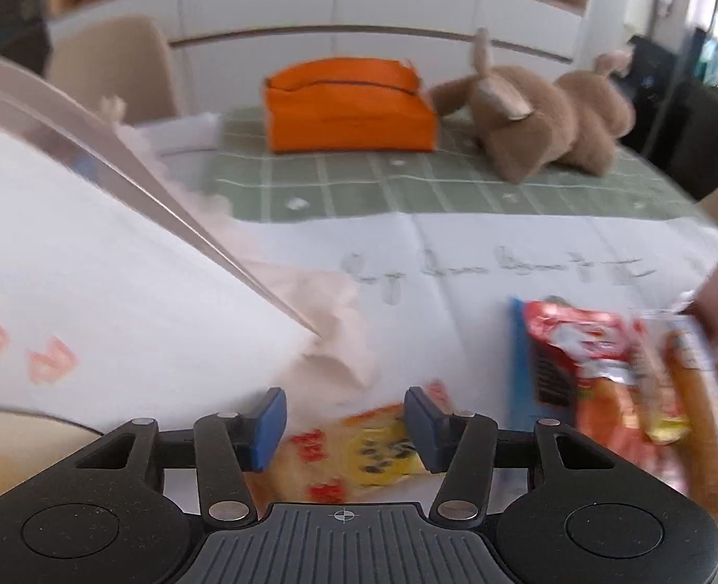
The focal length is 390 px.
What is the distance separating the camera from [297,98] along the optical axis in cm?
30.2

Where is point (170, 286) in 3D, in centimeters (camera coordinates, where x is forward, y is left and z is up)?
(12.7, 6.7, 0.2)

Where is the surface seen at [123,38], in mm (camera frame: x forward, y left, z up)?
(697, 590, 658)

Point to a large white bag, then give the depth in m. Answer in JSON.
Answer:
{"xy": [56, 284], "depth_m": 0.090}

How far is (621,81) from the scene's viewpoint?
149.6 centimetres

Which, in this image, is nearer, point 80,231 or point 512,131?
point 80,231

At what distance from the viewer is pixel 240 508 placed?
0.06 metres

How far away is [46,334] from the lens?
0.282 feet

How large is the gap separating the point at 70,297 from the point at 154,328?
0.105 ft

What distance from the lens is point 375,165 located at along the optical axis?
0.34m

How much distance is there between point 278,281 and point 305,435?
87 millimetres

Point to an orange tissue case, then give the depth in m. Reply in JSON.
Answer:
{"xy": [347, 112], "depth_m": 0.315}

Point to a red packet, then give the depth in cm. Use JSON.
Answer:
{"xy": [580, 346], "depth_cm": 17.9}

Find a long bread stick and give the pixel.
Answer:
(700, 419)

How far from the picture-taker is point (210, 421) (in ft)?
0.30

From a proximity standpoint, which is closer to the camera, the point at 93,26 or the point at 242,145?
the point at 242,145

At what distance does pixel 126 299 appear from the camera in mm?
111

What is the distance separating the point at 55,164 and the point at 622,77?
7.717 ft

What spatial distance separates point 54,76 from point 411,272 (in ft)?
3.51

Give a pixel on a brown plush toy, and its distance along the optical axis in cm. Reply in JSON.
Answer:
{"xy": [544, 123], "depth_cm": 30.0}

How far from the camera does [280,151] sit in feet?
1.12

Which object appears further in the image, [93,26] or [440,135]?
[93,26]
